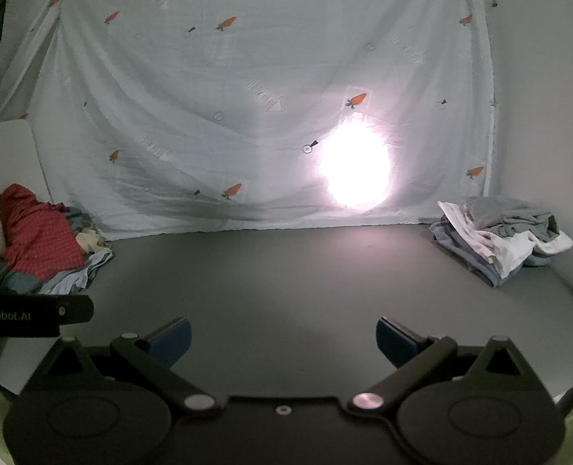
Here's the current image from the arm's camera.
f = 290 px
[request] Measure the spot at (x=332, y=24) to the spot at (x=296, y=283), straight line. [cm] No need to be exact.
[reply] Roughly 77 centimeters.
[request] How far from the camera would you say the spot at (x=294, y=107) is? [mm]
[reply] 805 millimeters from the camera.
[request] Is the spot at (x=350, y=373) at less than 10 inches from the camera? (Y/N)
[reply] N.
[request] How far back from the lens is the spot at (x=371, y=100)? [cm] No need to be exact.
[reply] The spot at (x=371, y=100) sits about 79 centimeters away.
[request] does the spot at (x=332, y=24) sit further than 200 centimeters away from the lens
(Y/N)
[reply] N.
